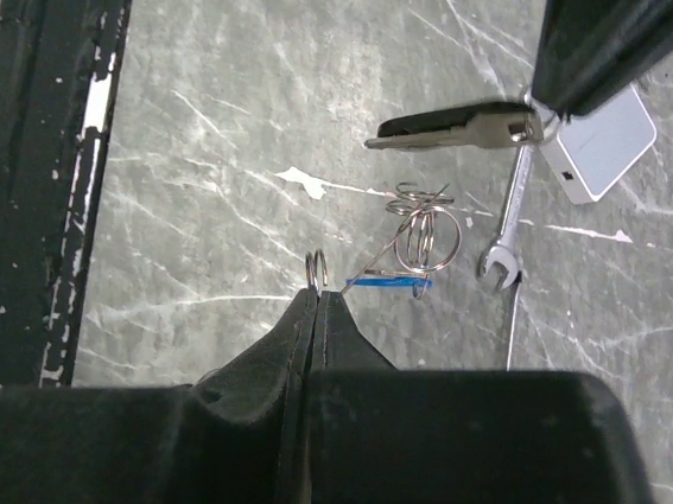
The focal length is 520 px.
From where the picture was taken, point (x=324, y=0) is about 35.4 cm away.
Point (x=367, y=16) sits 36.6 cm from the camera.
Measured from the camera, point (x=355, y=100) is 36.0 cm away.
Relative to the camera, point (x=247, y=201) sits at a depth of 32.9 cm.
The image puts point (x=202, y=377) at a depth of 31.6 cm.
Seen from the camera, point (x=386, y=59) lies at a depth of 37.0 cm.
